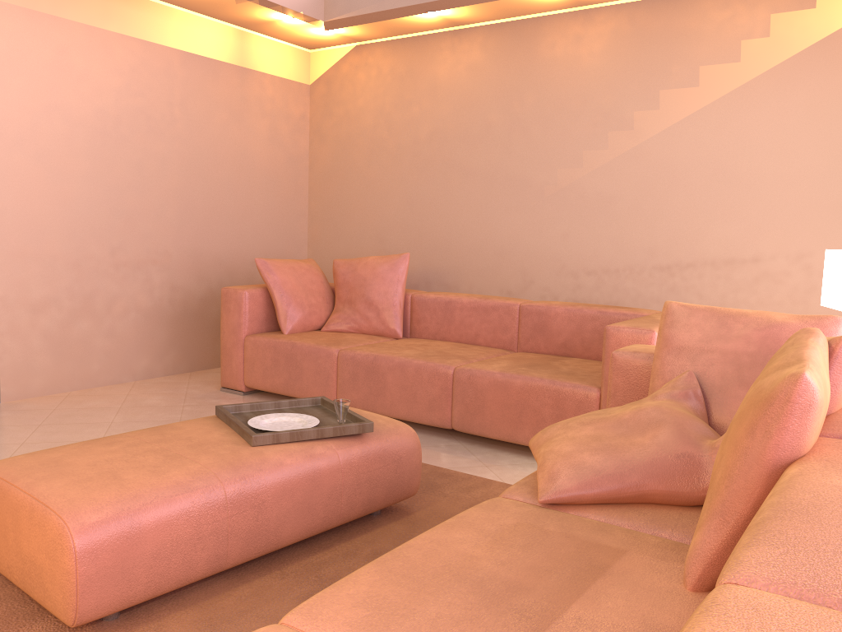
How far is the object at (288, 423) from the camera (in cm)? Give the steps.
Edges: (247, 422), (319, 422)
Physical size ≈ 24.5 cm
Size in the image = 319 - 247 = 72 px
Focal length ≈ 730 px
Depth = focal length · physical size / size in the image = 730 · 24.5 / 72 = 248.4 cm
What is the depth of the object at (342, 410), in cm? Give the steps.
Edges: (341, 398), (341, 423)
Physical size ≈ 8.5 cm
Size in the image = 423 - 398 = 25 px
Depth = focal length · physical size / size in the image = 730 · 8.5 / 25 = 248.2 cm
